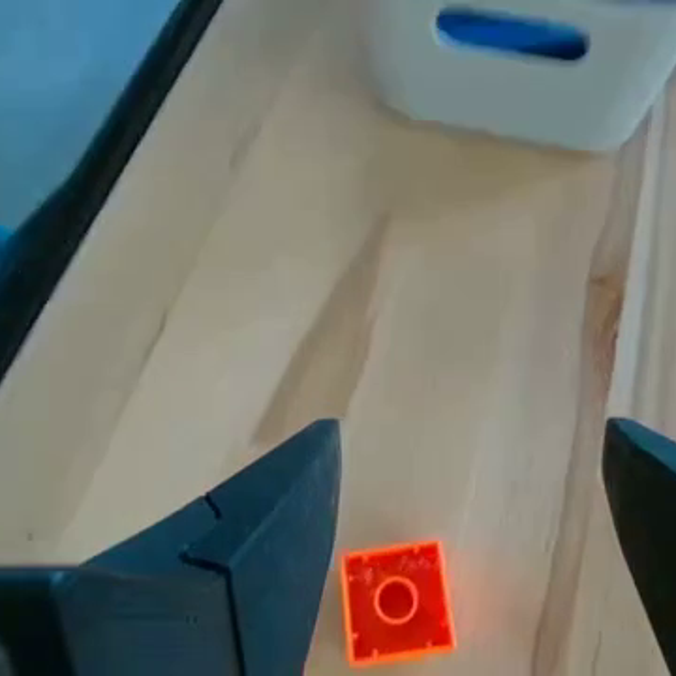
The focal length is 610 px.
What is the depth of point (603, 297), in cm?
24.6
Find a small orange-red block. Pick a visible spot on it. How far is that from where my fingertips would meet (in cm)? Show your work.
Where the fingertips would meet: pixel (481, 443), depth ≈ 10.9 cm
Small orange-red block: pixel (395, 601), depth ≈ 18.2 cm
Forward = object depth - fingertip depth = 18.2 - 10.9 = 7.3 cm
Right of the fingertips ≈ -1.9 cm
Down from the fingertips ≈ 6.0 cm
Distance = √(forward² + right² + down²) = √(7.3² + (-1.9)² + 6.0²) = 9.6 cm
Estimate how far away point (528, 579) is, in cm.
20.2
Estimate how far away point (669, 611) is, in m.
0.082
